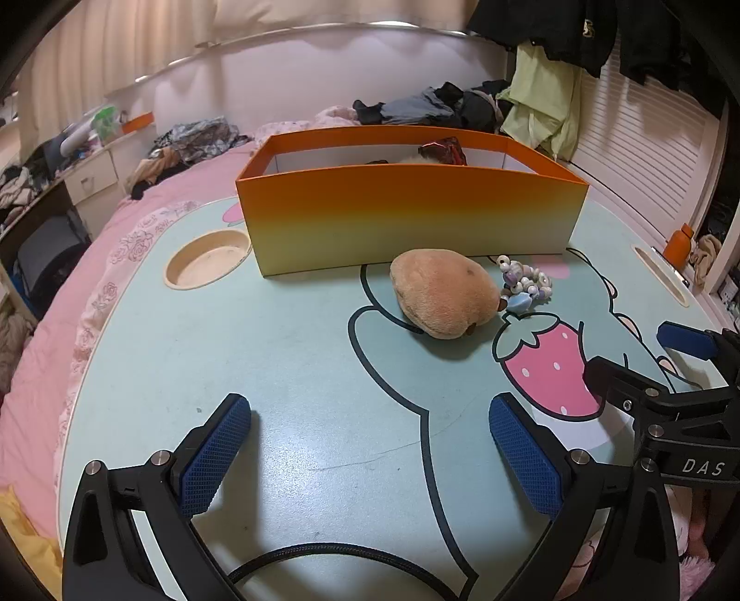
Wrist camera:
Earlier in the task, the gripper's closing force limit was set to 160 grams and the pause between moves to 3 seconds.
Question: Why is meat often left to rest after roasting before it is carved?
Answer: Resting helps the meat hold on to its juices when it is cut.

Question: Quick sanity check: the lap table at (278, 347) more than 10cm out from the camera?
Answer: yep

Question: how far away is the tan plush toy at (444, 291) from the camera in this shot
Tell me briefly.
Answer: About 11cm from the camera.

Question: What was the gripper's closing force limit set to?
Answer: 160 grams

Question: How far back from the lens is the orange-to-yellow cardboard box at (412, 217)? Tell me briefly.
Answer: It's 14cm away.

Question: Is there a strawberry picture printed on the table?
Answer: Yes, a pink one

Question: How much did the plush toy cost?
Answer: The photo can't show what the plush toy cost.

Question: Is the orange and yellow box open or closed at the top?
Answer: Open at the top

